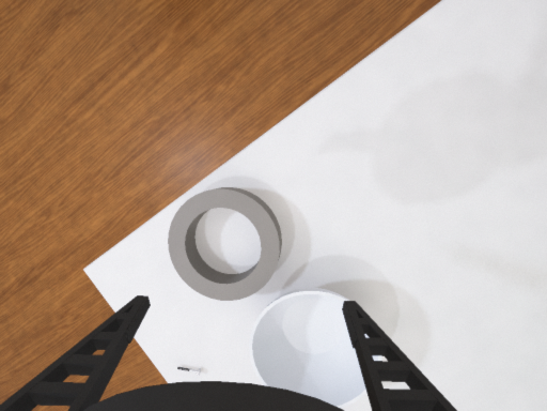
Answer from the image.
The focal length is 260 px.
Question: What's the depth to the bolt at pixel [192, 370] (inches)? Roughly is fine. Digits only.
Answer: 12

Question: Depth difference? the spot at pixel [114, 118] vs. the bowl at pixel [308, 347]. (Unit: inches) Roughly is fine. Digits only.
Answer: 39

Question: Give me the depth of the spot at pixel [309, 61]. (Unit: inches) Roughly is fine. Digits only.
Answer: 44

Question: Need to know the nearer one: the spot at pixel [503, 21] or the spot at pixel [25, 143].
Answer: spot at pixel [503, 21]

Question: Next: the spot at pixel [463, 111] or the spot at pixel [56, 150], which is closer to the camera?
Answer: spot at pixel [463, 111]

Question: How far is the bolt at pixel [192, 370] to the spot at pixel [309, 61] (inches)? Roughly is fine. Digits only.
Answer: 47

